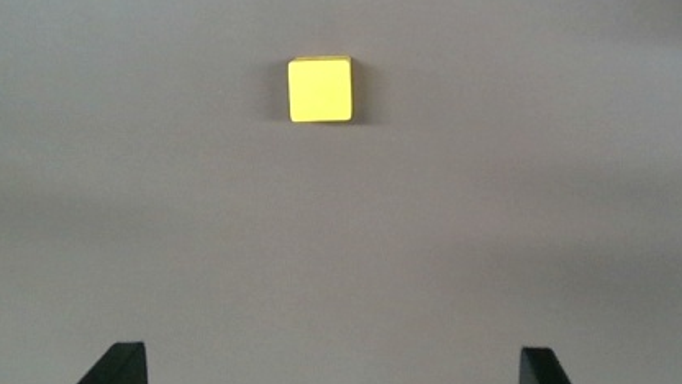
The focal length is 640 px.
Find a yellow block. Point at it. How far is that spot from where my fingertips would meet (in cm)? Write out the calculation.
Where the fingertips would meet: at (339, 363), depth ≈ 16.4 cm
Yellow block: at (320, 79), depth ≈ 51.1 cm
Forward = object depth − fingertip depth = 51.1 − 16.4 = 34.7 cm
Right of the fingertips ≈ -3.8 cm
Down from the fingertips ≈ -10.2 cm
Total distance = √(forward² + right² + down²) = √(34.7² + (-3.8)² + (-10.2)²) = 36.4 cm
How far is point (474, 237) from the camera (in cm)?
58.6
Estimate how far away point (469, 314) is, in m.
0.599
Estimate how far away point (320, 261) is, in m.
0.593
